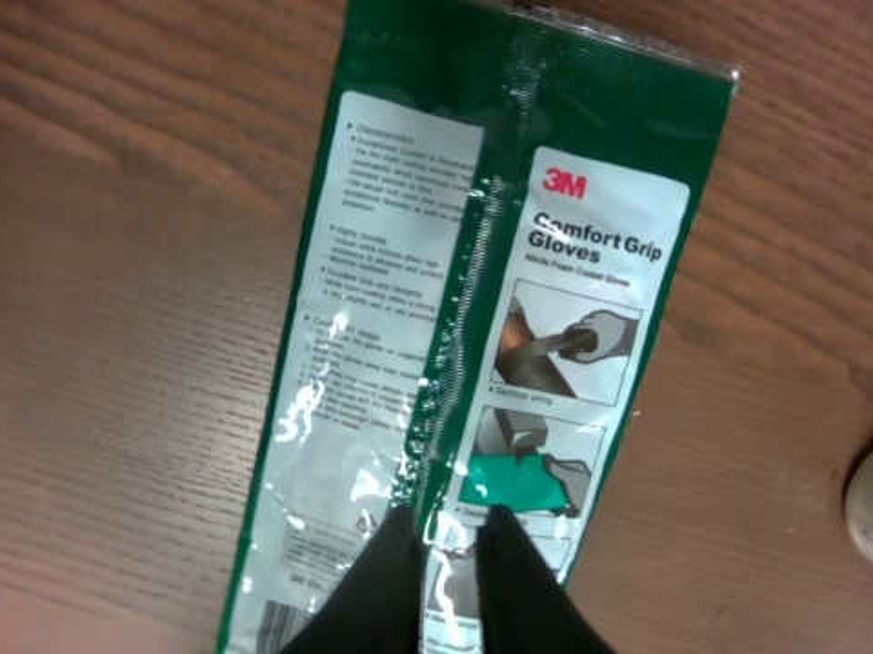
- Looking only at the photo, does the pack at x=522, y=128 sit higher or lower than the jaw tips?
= higher
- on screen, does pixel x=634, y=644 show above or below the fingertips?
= below
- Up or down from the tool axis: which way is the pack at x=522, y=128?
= up
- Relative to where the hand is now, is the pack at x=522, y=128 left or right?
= right
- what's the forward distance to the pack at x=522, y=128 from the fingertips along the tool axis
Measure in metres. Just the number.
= 0.146
